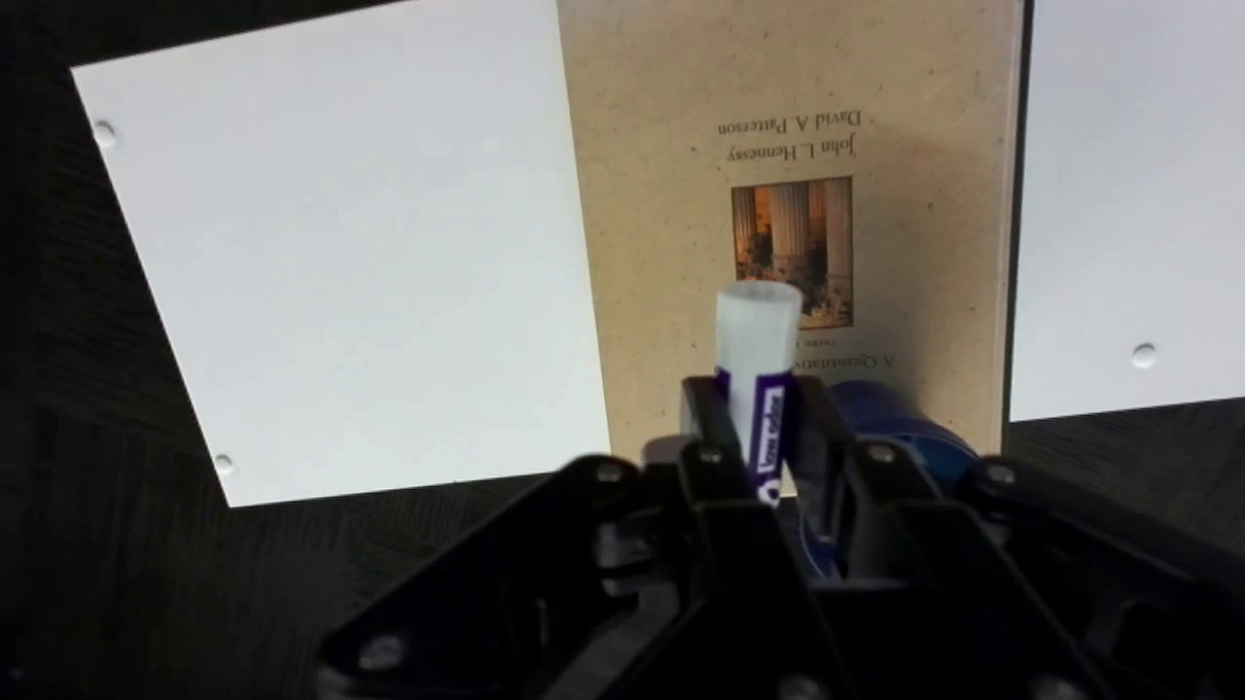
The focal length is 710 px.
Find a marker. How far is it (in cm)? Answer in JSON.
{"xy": [759, 304], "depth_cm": 15.5}
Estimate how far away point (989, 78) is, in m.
0.295
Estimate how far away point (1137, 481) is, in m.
1.084
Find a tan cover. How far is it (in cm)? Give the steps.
Pixel: (745, 93)
Edge pixels: (586, 228), (1009, 228)
Size in the image = 1009 − 586 = 423 px
Real size ≈ 18.7 cm
Distance = focal length × real size ÷ size in the image = 710 × 18.7 ÷ 423 = 31.4 cm
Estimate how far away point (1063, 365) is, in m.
0.424
